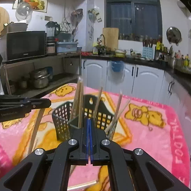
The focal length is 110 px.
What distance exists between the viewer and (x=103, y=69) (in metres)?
1.531

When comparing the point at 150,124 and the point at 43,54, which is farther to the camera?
the point at 43,54

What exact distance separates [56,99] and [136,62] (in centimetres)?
113.8

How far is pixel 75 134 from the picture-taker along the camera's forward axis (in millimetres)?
94

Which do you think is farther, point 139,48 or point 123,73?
point 139,48

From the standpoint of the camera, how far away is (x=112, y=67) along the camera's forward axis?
4.571ft

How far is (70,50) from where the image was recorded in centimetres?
141.1

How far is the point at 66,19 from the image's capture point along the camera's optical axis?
1.492 metres

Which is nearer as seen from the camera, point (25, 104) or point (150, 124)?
point (25, 104)

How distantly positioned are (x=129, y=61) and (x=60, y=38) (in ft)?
3.360

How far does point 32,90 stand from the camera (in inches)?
40.58

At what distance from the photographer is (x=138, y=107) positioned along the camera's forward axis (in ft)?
1.821

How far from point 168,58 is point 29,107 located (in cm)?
157.5

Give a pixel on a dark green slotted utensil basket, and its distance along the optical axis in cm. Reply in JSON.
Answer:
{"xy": [61, 119], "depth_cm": 27.5}

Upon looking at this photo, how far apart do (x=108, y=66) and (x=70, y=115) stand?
125.9 cm

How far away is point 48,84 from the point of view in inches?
48.18

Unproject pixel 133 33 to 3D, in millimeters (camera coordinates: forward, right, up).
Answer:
(1684, 747, 1166)

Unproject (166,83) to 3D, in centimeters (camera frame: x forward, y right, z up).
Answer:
(101.2, 81.6, 12.9)
